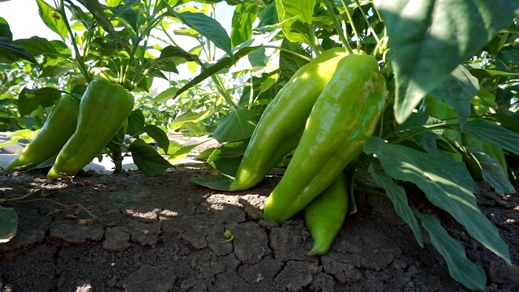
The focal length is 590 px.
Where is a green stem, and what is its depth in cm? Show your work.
Location: (288, 52)
Edge pixels: (262, 45), (310, 59)
Apparent size = √((310 − 262)² + (59 − 45)²) = 50 px
Actual size ≈ 4.5 cm
Depth = focal length × actual size / apparent size = 590 × 4.5 / 50 = 53.1 cm
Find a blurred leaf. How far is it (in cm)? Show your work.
Location: (216, 68)
Edge pixels: (173, 96), (259, 47)
Apparent size = √((259 − 173)² + (96 − 47)²) = 99 px
Actual size ≈ 8.5 cm
Depth = focal length × actual size / apparent size = 590 × 8.5 / 99 = 50.7 cm
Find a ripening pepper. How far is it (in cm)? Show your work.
Location: (330, 135)
Edge pixels: (276, 221), (375, 59)
Apparent size = √((375 − 276)² + (221 − 59)²) = 190 px
Actual size ≈ 14.2 cm
Depth = focal length × actual size / apparent size = 590 × 14.2 / 190 = 44.1 cm
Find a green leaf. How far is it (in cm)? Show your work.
Location: (440, 187)
Edge pixels: (374, 137), (512, 265)
Apparent size = √((512 − 374)² + (265 − 137)²) = 188 px
Actual size ≈ 12.3 cm
Depth = focal length × actual size / apparent size = 590 × 12.3 / 188 = 38.6 cm
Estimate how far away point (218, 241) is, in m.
0.45
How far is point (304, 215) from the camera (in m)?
0.48
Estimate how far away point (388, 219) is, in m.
0.49
